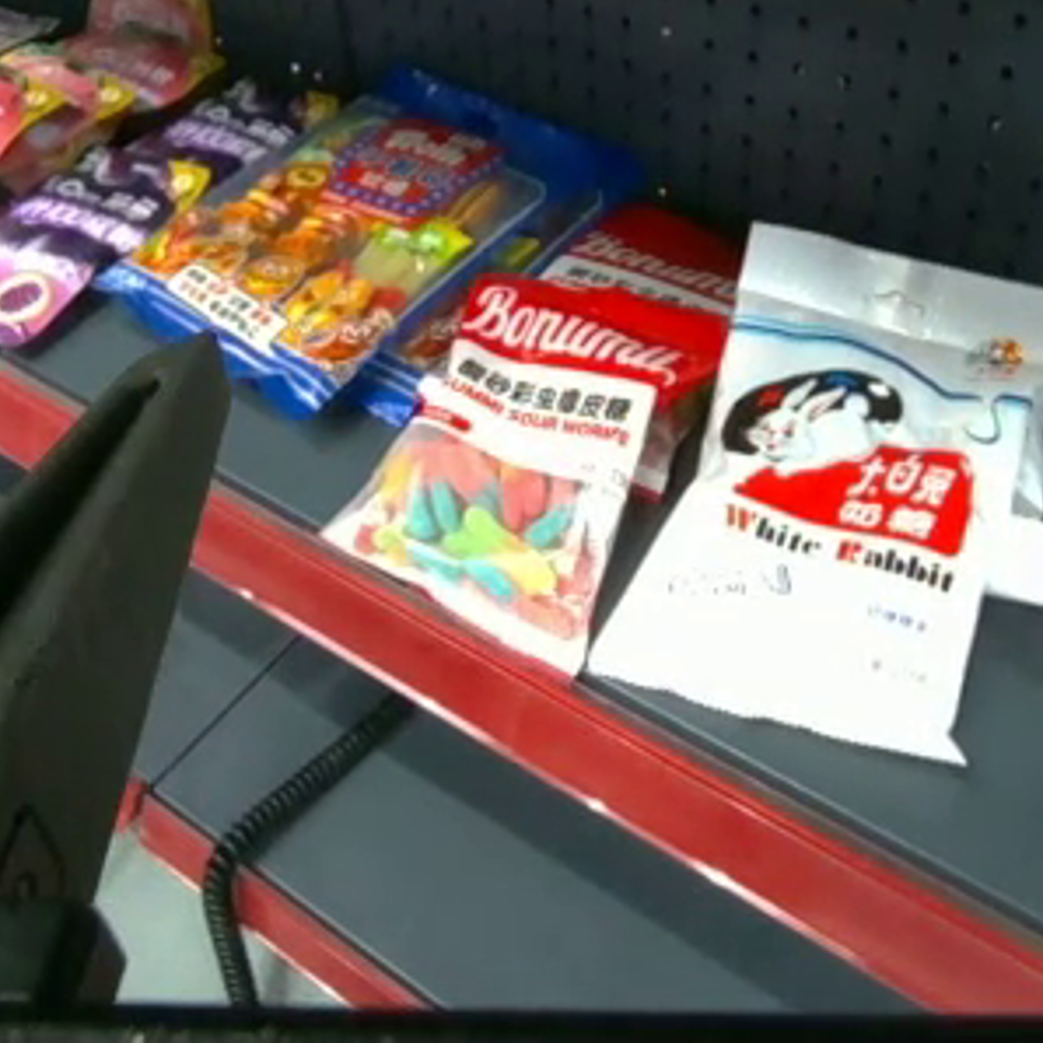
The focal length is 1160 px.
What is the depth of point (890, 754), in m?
0.418
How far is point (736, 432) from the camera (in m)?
0.473
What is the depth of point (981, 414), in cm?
46.4
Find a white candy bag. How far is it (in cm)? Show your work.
Location: (796, 617)
Opposite edges: (707, 441), (1015, 545)
Apparent span = √((1015 - 707)² + (545 - 441)²) = 325 px
Actual span ≈ 12.5 cm
Distance from the camera = focal length × actual span / apparent span = 1160 × 12.5 / 325 = 44.6 cm
